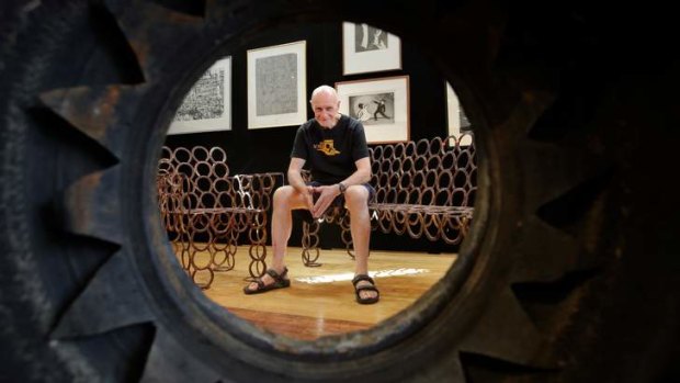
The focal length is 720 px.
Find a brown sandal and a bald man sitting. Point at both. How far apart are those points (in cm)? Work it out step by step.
Brown sandal: at (270, 286), depth ≈ 382.1 cm
Bald man sitting: at (325, 191), depth ≈ 391.4 cm
Gap across the image ≈ 58.3 cm
Depth gap = 391.4 − 382.1 = 9.3 cm
Straight-line distance = √(gap across the image² + depth gap²) = √(58.3² + 9.3²) = 59.0 cm
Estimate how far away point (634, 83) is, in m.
1.90
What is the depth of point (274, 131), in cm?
584.6
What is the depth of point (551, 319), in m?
1.95
